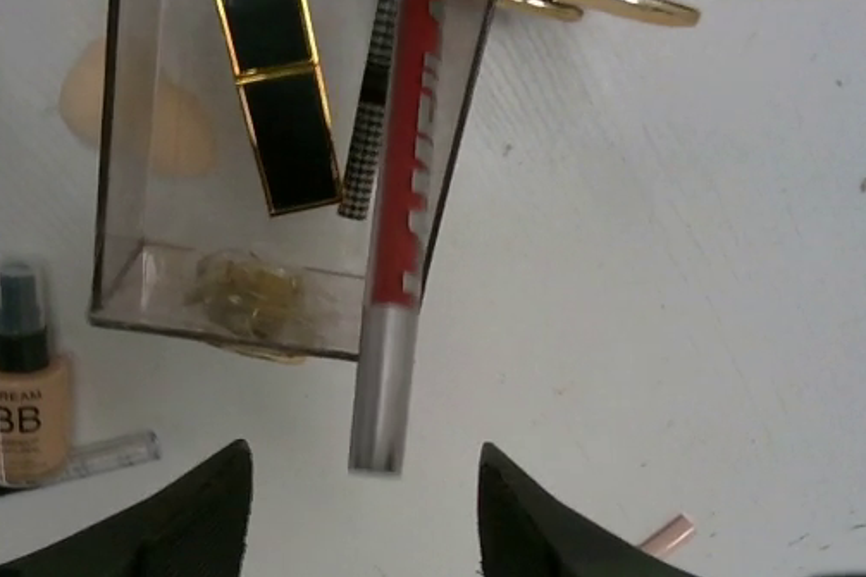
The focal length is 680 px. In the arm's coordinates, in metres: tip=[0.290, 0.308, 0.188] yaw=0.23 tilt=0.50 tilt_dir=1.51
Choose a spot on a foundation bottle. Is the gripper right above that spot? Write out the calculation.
Foundation bottle: at (21, 383)
Going straight down, the gripper lands at: (355, 424)
Offset right in the image ≈ -0.125 m
Offset up in the image ≈ -0.038 m, ignoring height (the point only appears above the landing spot because of the viewpoint)
Image right, in the arm's axes = (cos(yaw), sin(yaw)) = (cos(0.23), sin(0.23)) = (0.974, 0.228)
Image up, in the arm's axes = (-sin(yaw), cos(yaw)) = (-0.228, 0.974)
Move = offset right × image right + offset up × image up = -0.125 × (0.974, 0.228) + (-0.038) × (-0.228, 0.974) = (-0.113, -0.066) m
New position = tip + move = (0.290, 0.308) + (-0.113, -0.066) = (0.177, 0.242) m
Length of the move = √((-0.113)² + (-0.066)²) = 0.131 m
Lined up (within 0.02 m)? 0.131 ≥ 0.02, so no
